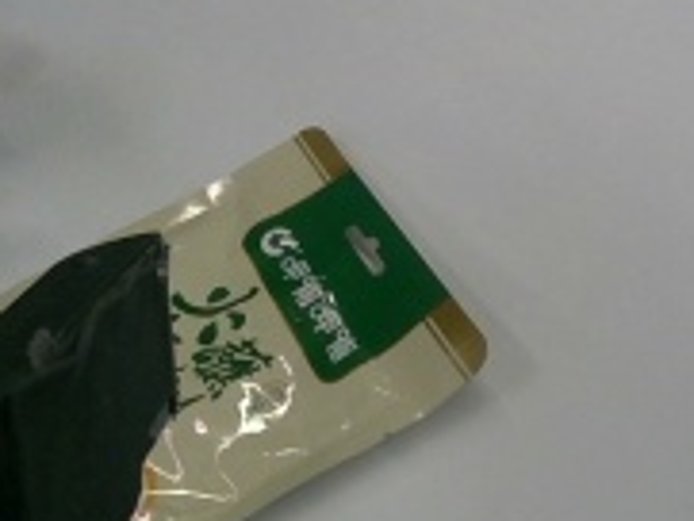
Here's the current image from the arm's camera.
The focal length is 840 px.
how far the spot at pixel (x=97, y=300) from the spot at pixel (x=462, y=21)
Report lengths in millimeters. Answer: 306 mm.
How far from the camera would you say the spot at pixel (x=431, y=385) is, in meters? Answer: 0.247 m.
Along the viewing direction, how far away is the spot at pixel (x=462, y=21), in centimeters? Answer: 35.8 cm.
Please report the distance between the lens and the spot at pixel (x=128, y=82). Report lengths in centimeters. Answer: 36.9 cm.
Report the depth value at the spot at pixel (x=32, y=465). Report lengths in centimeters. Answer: 6.8 cm.
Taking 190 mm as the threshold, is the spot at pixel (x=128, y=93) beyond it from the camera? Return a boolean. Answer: True
